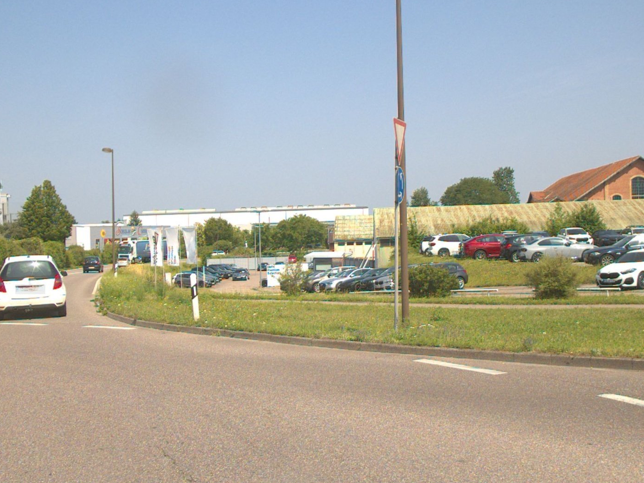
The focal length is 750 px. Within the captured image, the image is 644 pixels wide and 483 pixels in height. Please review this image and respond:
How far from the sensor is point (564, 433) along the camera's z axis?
246 inches

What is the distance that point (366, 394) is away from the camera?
7972 millimetres

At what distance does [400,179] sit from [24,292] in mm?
10580

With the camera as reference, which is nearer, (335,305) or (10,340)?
(10,340)

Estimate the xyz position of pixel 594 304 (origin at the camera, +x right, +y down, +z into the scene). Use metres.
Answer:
(7.03, 1.55, 19.39)

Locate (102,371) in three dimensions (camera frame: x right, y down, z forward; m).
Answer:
(-2.99, 1.69, 10.08)

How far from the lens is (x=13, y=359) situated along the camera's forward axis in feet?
37.8

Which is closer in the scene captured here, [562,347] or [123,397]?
[123,397]

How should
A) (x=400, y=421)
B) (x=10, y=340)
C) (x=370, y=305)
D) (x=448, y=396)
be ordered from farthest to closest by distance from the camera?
1. (x=370, y=305)
2. (x=10, y=340)
3. (x=448, y=396)
4. (x=400, y=421)

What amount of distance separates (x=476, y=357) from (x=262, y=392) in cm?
375

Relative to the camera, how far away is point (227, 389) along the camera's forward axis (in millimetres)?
8489

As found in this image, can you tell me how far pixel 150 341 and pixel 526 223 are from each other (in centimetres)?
6784

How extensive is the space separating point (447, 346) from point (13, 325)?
11.2m

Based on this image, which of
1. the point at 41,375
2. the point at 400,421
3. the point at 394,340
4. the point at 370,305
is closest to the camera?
the point at 400,421

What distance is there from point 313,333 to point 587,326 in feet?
17.5

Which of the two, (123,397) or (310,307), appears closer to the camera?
(123,397)

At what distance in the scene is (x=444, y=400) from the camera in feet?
25.1

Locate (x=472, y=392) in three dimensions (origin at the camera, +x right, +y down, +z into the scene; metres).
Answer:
(1.63, 1.56, 8.14)

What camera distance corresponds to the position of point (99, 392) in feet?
28.0

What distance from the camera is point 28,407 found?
7.65 meters

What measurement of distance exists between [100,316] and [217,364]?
33.8ft

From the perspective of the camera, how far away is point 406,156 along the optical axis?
15071 mm

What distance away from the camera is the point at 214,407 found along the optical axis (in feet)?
24.8
